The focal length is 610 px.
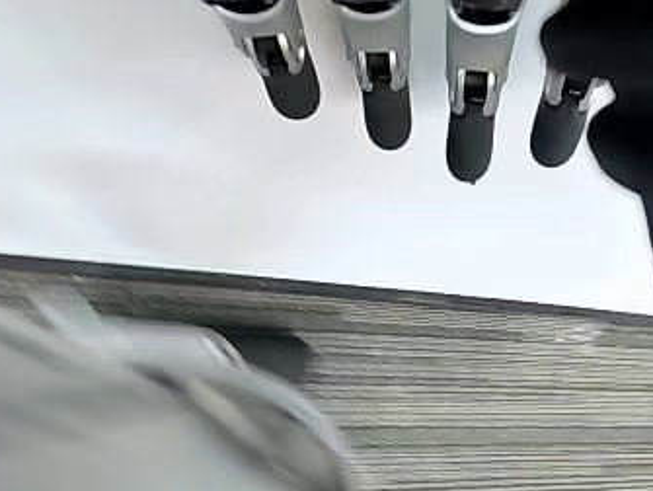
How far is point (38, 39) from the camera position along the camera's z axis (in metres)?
0.194

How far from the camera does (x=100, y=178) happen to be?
0.740 feet

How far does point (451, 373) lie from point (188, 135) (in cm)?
48.4

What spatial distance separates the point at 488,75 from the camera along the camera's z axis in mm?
140

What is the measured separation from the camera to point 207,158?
22.3cm

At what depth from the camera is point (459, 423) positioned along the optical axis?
62.6cm

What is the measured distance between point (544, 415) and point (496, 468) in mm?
82

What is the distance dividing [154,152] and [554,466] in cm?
58.7

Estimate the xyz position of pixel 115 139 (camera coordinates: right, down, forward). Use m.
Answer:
(-0.066, -0.033, 0.216)

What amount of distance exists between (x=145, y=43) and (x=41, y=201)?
0.070m

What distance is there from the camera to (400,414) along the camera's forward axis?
0.617 m

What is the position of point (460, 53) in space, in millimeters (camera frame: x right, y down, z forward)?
(30, -42, 135)

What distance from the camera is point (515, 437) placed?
2.078 feet

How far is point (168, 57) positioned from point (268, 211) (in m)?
0.063

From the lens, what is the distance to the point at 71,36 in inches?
7.63

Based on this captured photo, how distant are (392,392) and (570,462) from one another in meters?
0.226

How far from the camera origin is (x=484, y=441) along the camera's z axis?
627 millimetres

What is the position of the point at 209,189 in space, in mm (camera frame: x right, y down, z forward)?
(-41, -19, 232)
